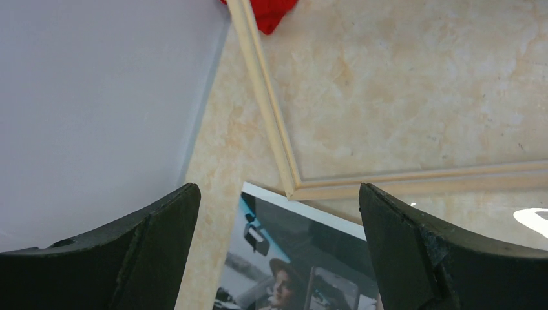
How far is the pane at (410, 77) beyond where the jaws currently end, along the gripper axis? Reply in plain English.
Answer:
0.218m along the approach axis.
From the jaws, how far left or right is the pane at (410, 77)? Reply in plain English.
Answer:
Roughly 0.164m right for the pane at (410, 77).
